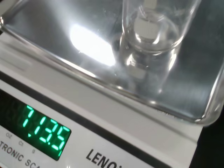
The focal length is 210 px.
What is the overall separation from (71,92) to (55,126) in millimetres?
29

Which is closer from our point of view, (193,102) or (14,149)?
(193,102)

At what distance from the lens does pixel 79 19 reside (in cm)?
17.6

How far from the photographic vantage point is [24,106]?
0.557 feet

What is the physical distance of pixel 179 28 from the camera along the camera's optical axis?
173mm

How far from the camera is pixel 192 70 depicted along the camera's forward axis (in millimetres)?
155

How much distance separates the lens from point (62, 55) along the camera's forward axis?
16.1 centimetres

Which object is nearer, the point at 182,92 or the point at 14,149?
the point at 182,92

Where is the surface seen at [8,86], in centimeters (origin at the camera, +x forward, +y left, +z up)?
(17.3, 8.4, -0.1)

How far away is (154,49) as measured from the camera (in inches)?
6.44

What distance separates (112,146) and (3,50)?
0.399ft

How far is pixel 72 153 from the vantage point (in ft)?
0.52

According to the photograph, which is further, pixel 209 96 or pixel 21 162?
pixel 21 162

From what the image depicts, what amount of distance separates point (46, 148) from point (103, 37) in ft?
0.32

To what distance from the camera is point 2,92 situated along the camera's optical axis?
6.86 inches

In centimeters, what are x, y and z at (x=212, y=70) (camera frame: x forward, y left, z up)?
(15.4, -7.1, 1.0)

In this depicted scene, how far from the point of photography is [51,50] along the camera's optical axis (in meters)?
0.16

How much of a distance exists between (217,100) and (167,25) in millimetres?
71

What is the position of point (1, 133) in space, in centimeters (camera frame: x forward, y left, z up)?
(17.2, 8.9, -4.0)

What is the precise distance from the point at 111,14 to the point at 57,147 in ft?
0.38

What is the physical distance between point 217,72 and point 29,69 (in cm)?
14.3
